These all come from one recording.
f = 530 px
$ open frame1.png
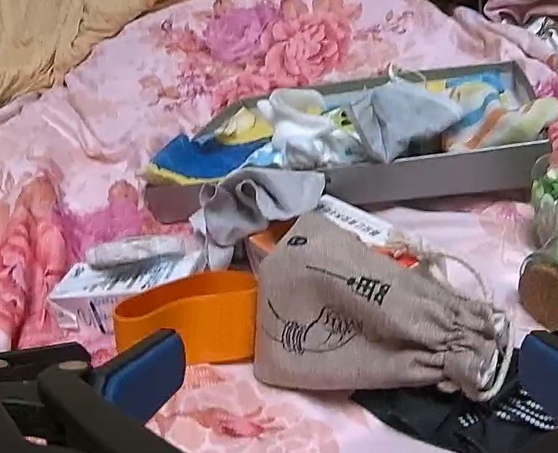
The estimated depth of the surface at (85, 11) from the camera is 853 millimeters.
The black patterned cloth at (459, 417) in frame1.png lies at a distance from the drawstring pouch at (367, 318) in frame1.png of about 67 millimeters.
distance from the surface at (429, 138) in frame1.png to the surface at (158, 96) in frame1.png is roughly 469 millimeters
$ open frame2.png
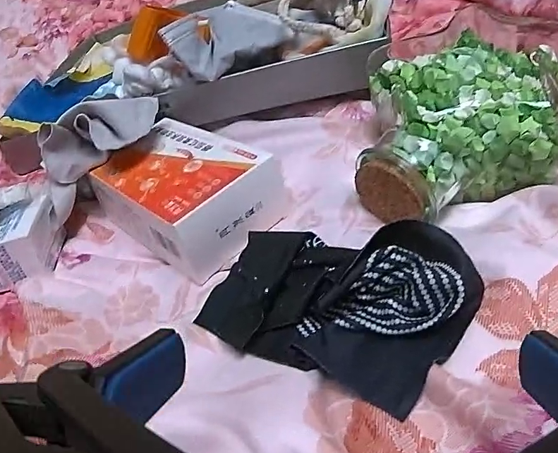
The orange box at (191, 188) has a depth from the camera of 292 millimeters.
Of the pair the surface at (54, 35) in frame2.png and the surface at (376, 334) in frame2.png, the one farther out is the surface at (54, 35) in frame2.png.
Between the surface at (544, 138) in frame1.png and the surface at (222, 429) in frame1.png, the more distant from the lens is the surface at (544, 138) in frame1.png.
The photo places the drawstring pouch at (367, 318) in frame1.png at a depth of 252 millimeters.
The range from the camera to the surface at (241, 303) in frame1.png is 300 millimeters.
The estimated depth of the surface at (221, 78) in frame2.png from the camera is 365 millimeters.
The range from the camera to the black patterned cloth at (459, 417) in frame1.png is 231 millimeters.
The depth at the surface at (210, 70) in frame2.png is 359 millimeters.
